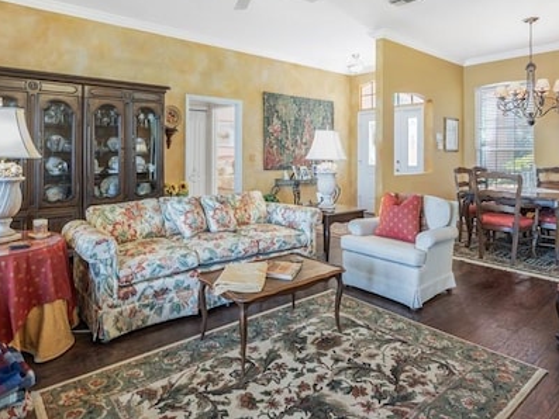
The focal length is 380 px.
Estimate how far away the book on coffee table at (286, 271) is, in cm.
258.2
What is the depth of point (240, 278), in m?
2.412
